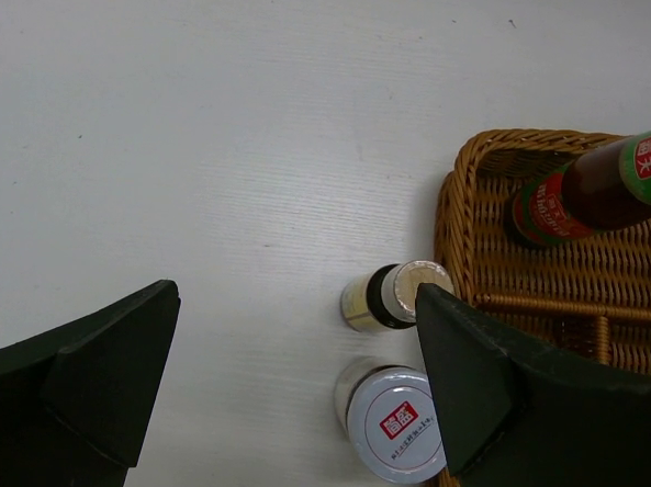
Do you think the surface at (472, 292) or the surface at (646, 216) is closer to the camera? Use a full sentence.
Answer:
In the depth comparison of the surface at (472, 292) and the surface at (646, 216), the closer one is the surface at (646, 216).
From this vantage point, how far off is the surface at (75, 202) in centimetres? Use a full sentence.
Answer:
The camera's distance to the surface at (75, 202) comes out to 34.2 centimetres.
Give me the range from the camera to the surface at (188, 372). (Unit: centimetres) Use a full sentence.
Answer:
The surface at (188, 372) is at a depth of 32.4 centimetres.
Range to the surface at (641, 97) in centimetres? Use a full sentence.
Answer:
The surface at (641, 97) sits 39.8 centimetres from the camera.
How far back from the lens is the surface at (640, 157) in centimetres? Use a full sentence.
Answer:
From where the picture was taken, the surface at (640, 157) is about 22.3 centimetres away.
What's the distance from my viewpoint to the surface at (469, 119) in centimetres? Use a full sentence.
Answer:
Looking through the camera, the surface at (469, 119) is about 38.2 centimetres away.
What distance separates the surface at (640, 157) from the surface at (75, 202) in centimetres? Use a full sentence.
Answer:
The straight-line distance between the surface at (640, 157) and the surface at (75, 202) is 38.4 centimetres.
